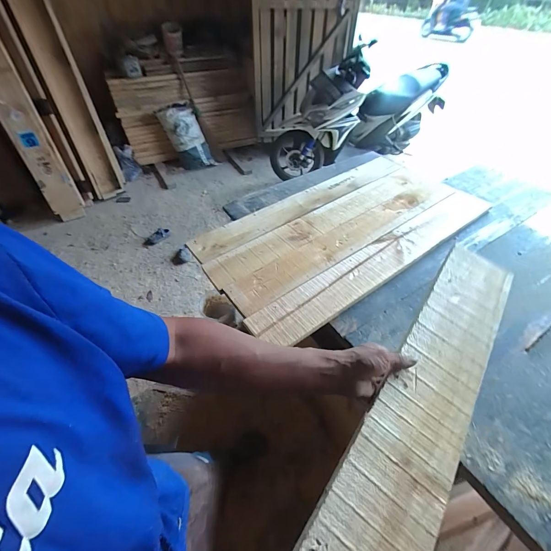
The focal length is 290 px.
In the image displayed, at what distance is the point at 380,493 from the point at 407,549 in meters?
0.057

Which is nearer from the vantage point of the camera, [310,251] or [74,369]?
[74,369]

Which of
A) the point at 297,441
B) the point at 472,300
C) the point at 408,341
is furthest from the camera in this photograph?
the point at 297,441

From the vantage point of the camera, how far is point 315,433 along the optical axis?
119.2cm

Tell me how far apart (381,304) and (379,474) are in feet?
1.617

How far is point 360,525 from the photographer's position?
337 millimetres

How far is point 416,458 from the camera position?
15.27 inches

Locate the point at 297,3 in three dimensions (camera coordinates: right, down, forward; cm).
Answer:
(16.5, -201.5, 212.9)

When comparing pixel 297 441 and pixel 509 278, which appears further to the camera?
pixel 297 441

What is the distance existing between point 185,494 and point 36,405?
1.383 feet

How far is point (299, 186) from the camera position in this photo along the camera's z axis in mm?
1221

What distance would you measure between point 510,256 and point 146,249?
212.5cm

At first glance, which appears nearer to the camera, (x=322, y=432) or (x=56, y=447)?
(x=56, y=447)

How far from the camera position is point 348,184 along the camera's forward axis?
47.08 inches

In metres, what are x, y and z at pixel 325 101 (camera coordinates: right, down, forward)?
(0.362, -1.256, 2.076)

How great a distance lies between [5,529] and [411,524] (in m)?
0.399

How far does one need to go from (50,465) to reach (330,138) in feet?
8.348

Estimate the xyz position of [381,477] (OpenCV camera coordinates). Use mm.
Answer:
(137, 259, 369)

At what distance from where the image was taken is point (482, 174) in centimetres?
125.3

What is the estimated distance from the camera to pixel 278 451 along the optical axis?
1206 mm

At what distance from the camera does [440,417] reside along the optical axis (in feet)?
1.392

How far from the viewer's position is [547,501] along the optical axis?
0.500 m

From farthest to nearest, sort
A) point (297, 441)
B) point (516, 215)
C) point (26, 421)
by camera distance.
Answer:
point (297, 441)
point (516, 215)
point (26, 421)
